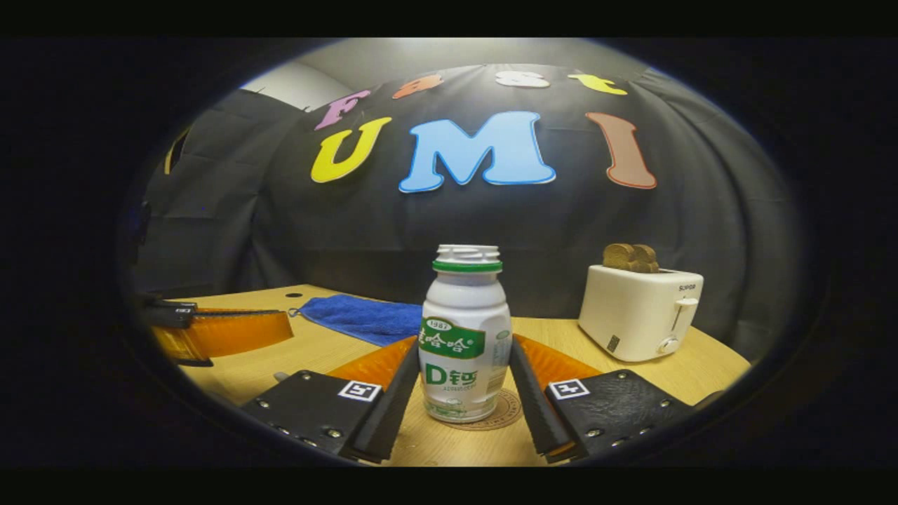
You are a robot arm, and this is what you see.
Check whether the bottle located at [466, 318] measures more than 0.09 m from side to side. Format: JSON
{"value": false}
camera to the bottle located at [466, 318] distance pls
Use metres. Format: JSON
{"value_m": 0.115}
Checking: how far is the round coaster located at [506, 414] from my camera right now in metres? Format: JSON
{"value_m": 0.155}
